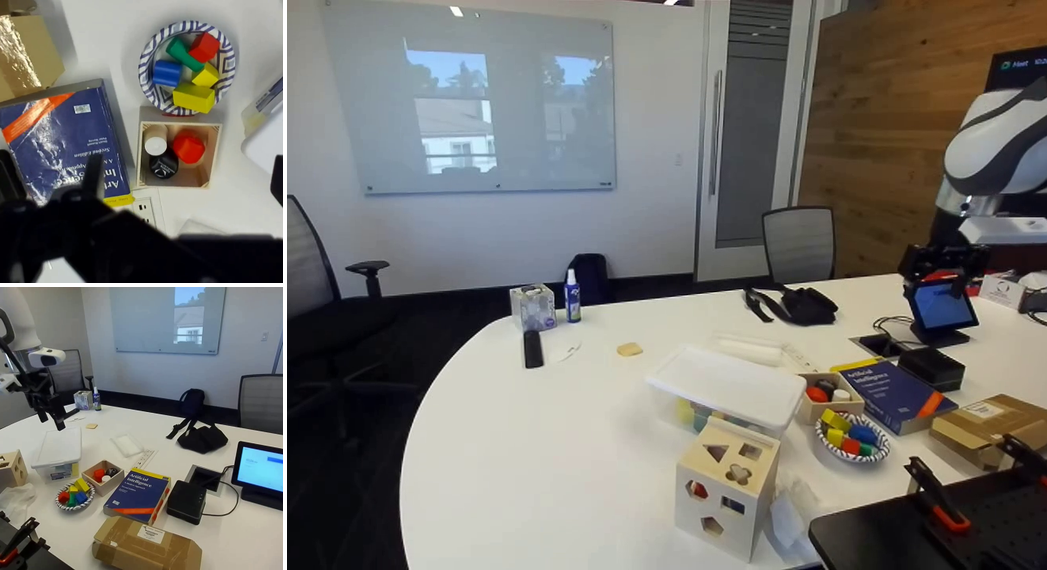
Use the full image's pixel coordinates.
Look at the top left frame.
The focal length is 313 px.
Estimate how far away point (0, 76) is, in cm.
48.4
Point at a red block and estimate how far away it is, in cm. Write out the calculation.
Pixel: (205, 47)
Opposite edges: (196, 59), (212, 37)
Apparent span = √((212 - 196)² + (59 - 37)²) = 27 px
Real span ≈ 3.9 cm
Depth = focal length × real span / apparent span = 313 × 3.9 / 27 = 45.2 cm
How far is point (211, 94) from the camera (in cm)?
48.8
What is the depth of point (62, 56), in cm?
51.9
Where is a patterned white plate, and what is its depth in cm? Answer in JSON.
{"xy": [146, 71], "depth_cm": 49.6}
